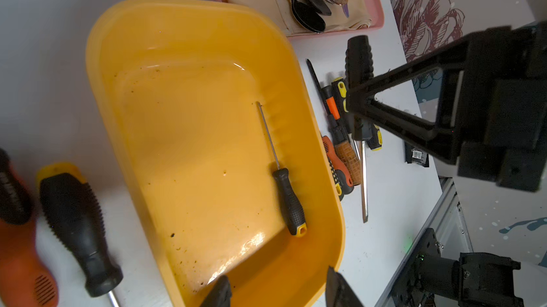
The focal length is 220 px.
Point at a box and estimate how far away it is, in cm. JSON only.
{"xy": [238, 192], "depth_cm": 22.7}
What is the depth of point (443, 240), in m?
0.534
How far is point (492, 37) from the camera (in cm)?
8.8
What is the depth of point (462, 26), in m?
0.509
